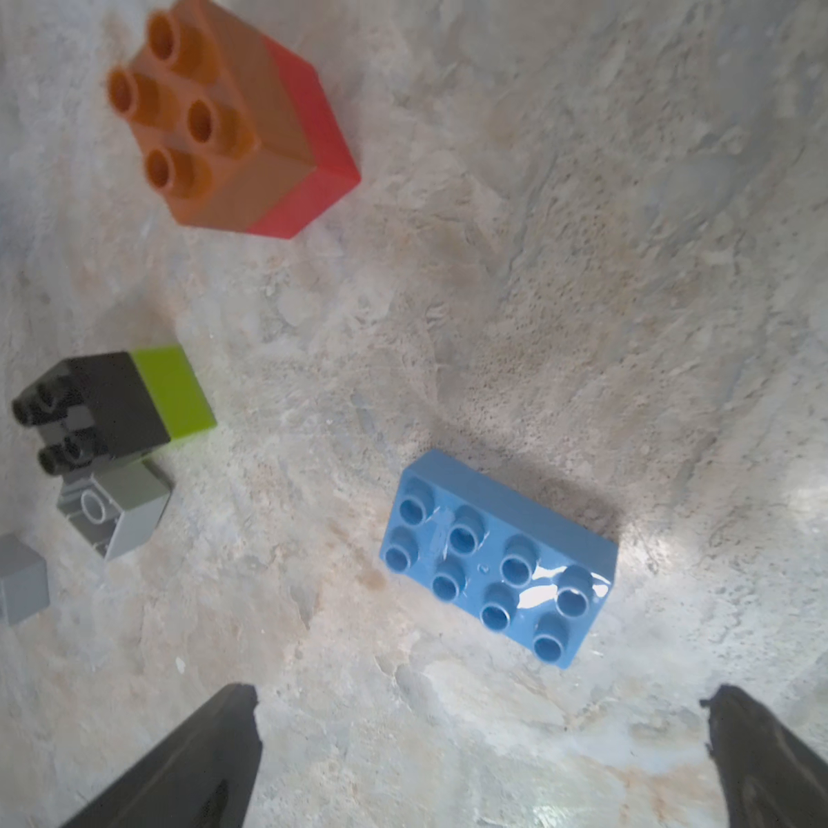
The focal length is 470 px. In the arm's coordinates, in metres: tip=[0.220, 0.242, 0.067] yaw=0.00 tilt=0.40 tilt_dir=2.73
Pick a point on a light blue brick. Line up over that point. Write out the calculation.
Light blue brick: pixel (497, 559)
Where the gripper would land: (536, 583)
Gap right in the picture ≈ -0.012 m
Gap up in the picture ≈ 0.005 m
Picture right, in the arm's axes = (cos(yaw), sin(yaw)) = (cos(0.00), sin(0.00)) = (1.000, 0.000)
Picture up, in the arm's axes = (-sin(yaw), cos(yaw)) = (0.000, 1.000)
Move = gap right · picture right + gap up · picture up = -0.012 · (1.000, 0.000) + 0.005 · (0.000, 1.000) = (-0.012, 0.005) m
New position = tip + move = (0.220, 0.242) + (-0.012, 0.005) = (0.208, 0.247) m
Distance to move = √((-0.012)² + 0.005²) = 0.013 m
Already lined up (within 0.02 m)? 0.013 < 0.02, so yes
